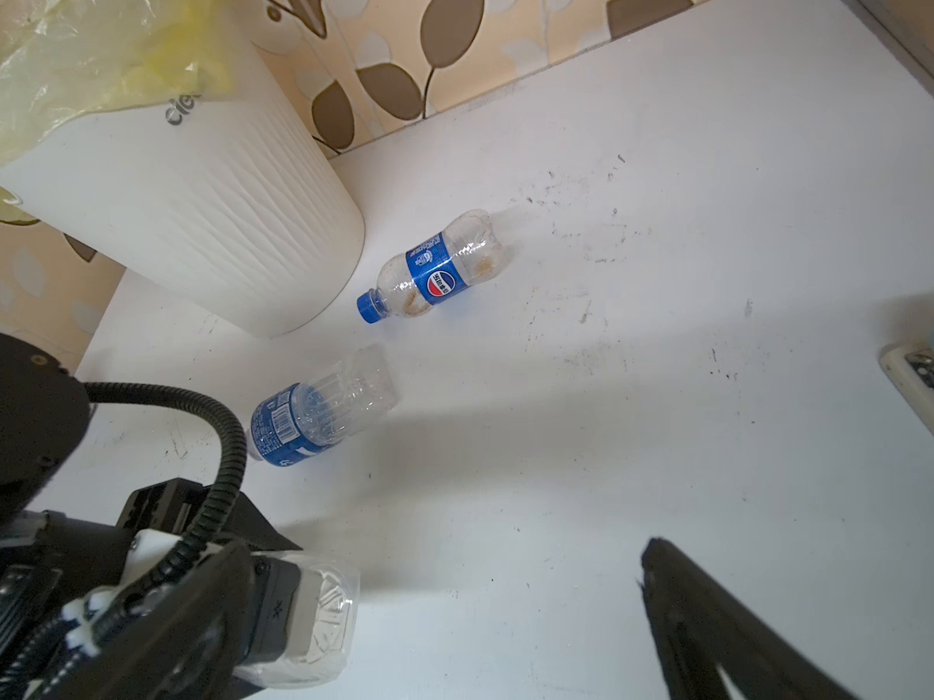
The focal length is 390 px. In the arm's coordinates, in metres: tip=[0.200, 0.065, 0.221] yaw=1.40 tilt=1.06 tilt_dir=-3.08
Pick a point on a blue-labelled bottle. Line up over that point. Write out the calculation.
Blue-labelled bottle: pixel (319, 409)
Going straight down, the gripper lands at: (565, 584)
Error right in the image ≈ -0.178 m
Error up in the image ≈ 0.122 m
Image right, in the arm's axes = (cos(yaw), sin(yaw)) = (cos(1.40), sin(1.40)) = (0.170, 0.985)
Image up, in the arm's axes = (-sin(yaw), cos(yaw)) = (-0.985, 0.170)
Move = error right * image right + error up * image up = -0.178 * (0.170, 0.985) + 0.122 * (-0.985, 0.170) = (-0.150, -0.155) m
Goal = tip + move = (0.200, 0.065) + (-0.150, -0.155) = (0.050, -0.090) m
Distance to move = sqrt((-0.150)^2 + (-0.155)^2) = 0.216 m
Already lined up (within 0.02 m)? 0.216 >= 0.02, so no
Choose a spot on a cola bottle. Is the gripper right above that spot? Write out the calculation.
Cola bottle: pixel (441, 267)
Going straight down, the gripper lands at: (565, 584)
Error right in the image ≈ -0.067 m
Error up in the image ≈ 0.238 m
Image right, in the arm's axes = (cos(yaw), sin(yaw)) = (cos(1.40), sin(1.40)) = (0.170, 0.985)
Image up, in the arm's axes = (-sin(yaw), cos(yaw)) = (-0.985, 0.170)
Move = error right * image right + error up * image up = -0.067 * (0.170, 0.985) + 0.238 * (-0.985, 0.170) = (-0.246, -0.026) m
Goal = tip + move = (0.200, 0.065) + (-0.246, -0.026) = (-0.046, 0.039) m
Distance to move = sqrt((-0.246)^2 + (-0.026)^2) = 0.247 m
Lined up (within 0.02 m)? 0.247 >= 0.02, so no
